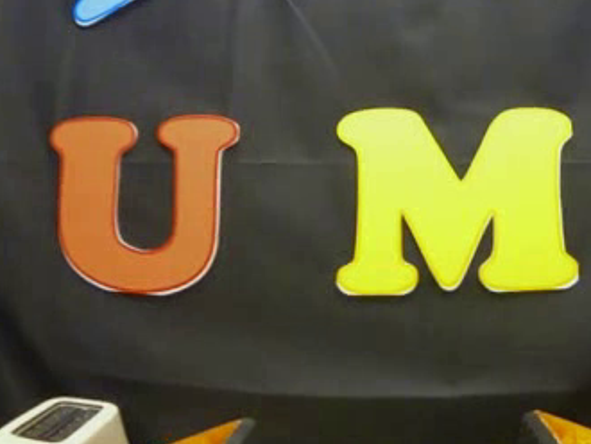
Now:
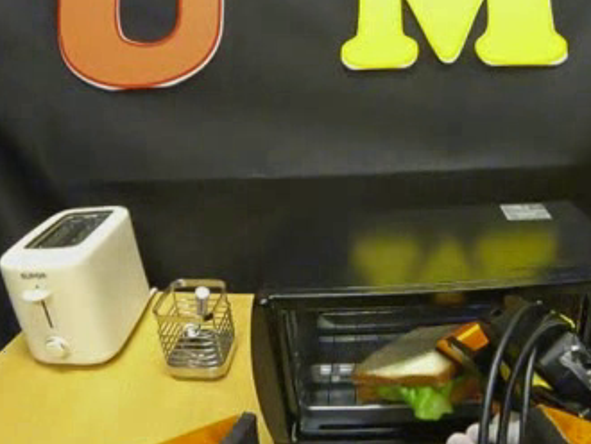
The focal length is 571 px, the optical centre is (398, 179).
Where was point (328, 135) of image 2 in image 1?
[325, 356]
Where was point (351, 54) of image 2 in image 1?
[348, 280]
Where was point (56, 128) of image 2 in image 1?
[55, 316]
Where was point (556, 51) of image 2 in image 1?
[566, 274]
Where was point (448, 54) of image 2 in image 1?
[450, 281]
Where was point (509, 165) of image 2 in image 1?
[512, 392]
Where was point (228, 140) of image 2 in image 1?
[220, 354]
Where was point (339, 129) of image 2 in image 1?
[336, 352]
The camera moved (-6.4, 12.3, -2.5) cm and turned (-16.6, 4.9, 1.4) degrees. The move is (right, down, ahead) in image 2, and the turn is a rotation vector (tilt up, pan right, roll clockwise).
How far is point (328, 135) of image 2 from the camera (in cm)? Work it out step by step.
Match in image 1: (325, 356)
Lens distortion: too large to triangulate
Estimated depth ≈ 77.3 cm
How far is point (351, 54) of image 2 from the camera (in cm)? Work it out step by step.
Match in image 1: (348, 280)
Lens distortion: too large to triangulate
Estimated depth ≈ 76.7 cm
